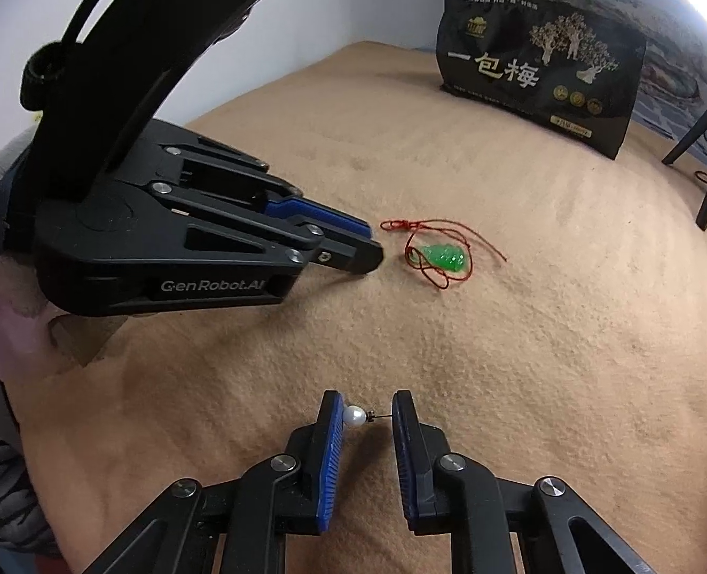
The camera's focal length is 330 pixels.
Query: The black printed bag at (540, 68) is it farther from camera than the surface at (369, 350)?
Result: yes
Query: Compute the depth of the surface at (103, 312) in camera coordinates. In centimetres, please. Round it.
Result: approx. 7 cm
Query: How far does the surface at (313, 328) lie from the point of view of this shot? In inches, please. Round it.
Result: approx. 6 in
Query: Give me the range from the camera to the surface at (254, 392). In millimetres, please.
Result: approx. 138 mm
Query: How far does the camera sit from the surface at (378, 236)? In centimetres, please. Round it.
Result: approx. 19 cm
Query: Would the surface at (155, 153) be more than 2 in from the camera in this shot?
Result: yes
